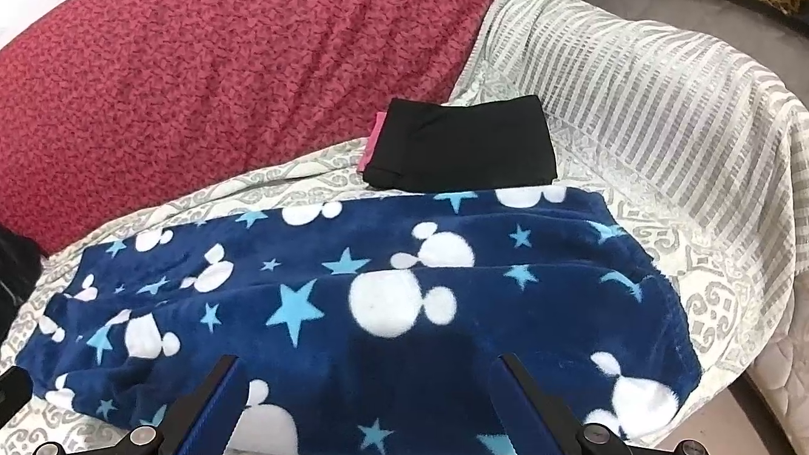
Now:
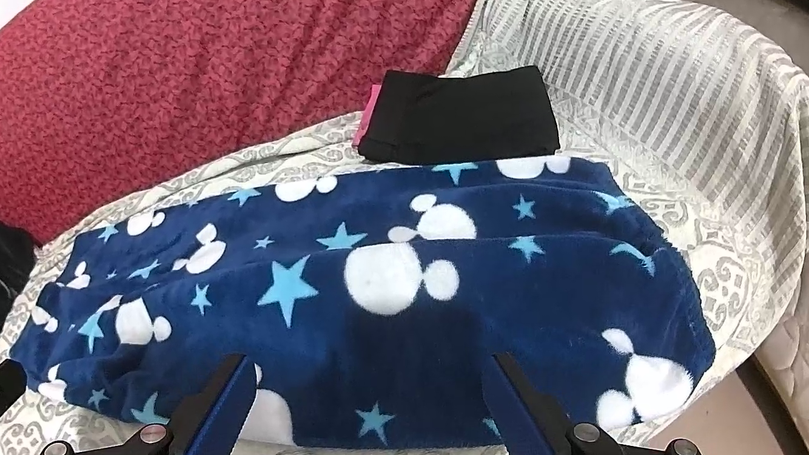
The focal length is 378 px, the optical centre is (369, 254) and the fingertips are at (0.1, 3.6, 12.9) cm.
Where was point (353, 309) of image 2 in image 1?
[356, 331]
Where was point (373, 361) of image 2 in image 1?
[374, 380]
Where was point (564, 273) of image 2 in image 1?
[557, 300]
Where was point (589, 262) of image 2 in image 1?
[580, 289]
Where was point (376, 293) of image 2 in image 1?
[378, 317]
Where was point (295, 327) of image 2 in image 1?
[301, 347]
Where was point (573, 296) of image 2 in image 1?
[564, 321]
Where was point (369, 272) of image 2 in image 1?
[372, 296]
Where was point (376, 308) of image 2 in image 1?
[379, 331]
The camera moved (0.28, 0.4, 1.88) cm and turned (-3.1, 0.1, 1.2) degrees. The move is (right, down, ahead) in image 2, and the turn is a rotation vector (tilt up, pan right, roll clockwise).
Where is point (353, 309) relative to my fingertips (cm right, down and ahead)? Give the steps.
Match in image 1: (356, 331)
Lens distortion: small
Without the rotation = (356, 331) rotated by (3.1, -0.1, -1.2) degrees = (357, 310)
Shift in x = 357 − 353 = 4 px, too small to triangulate
Depth by eye ≈ 28.5 cm
Right of the camera = (x − centre x) × depth / focal length = (353 − 369) × 28.5 / 378 = -1.2 cm
Down from the camera = (y − centre y) × depth / focal length = (309 − 254) × 28.5 / 378 = 4.1 cm
Offset = (right, down, depth) − fingertips = (-1.2, 4.1, 28.5) − (0.1, 3.6, 12.9) = (-1.3, 0.5, 15.6) cm
Between the fingers? no
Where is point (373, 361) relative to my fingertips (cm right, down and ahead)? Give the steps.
Match in image 1: (374, 380)
Lens distortion: small
Without the rotation = (374, 380) rotated by (3.1, -0.1, -1.2) degrees = (376, 358)
Shift in x = 376 − 373 = 3 px, too small to triangulate
Depth by eye ≈ 25.9 cm
Right of the camera ≈ 0.3 cm
Down from the camera ≈ 7.6 cm
Offset = (right, down, depth) − fingertips = (0.3, 7.6, 25.9) − (0.1, 3.6, 12.9) = (0.2, 4.0, 13.0) cm
Between the fingers? no
